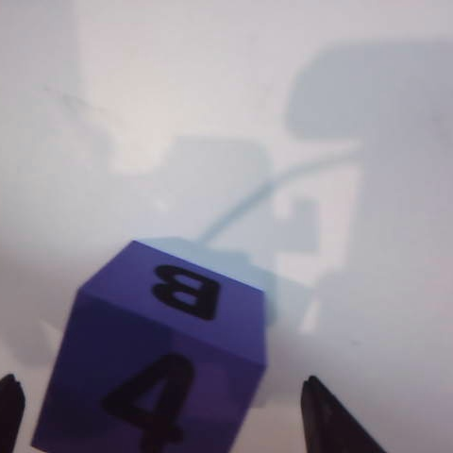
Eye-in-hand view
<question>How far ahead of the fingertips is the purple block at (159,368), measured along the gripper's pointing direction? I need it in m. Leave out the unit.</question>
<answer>0.009</answer>
